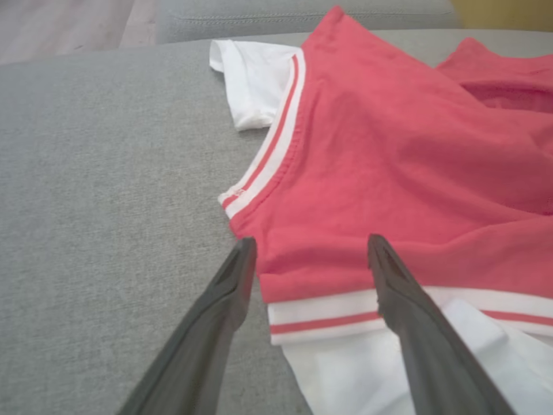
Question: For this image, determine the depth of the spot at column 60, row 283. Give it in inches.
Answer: 5.6 inches.

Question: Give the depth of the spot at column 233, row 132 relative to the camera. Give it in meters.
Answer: It's about 0.199 meters away.

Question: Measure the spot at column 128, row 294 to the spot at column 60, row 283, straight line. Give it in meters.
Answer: My estimate is 0.035 meters.

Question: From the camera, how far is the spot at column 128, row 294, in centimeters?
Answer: Approximately 13.6 centimeters.

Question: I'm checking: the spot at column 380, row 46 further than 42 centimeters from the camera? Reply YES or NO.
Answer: NO

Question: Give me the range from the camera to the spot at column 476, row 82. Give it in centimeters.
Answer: About 17.6 centimeters from the camera.

